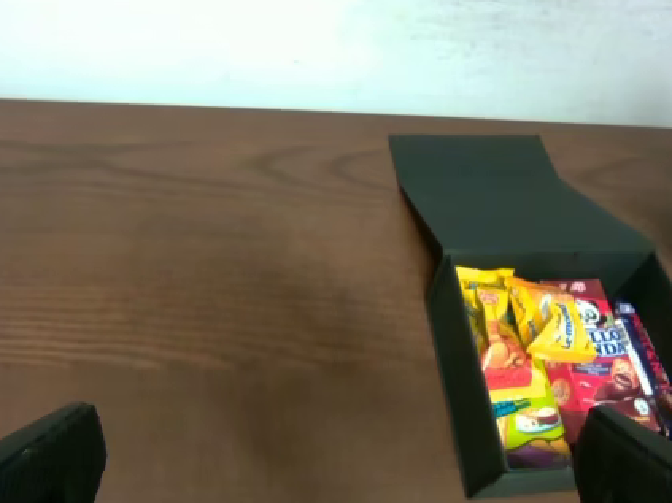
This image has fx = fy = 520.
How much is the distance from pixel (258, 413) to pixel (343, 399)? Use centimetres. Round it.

7 cm

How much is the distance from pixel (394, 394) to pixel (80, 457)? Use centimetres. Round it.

38 cm

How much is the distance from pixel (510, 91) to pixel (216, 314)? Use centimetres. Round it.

48 cm

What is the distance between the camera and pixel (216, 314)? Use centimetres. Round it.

48 cm

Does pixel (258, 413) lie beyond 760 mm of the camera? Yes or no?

no

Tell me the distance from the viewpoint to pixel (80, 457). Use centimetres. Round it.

9 cm

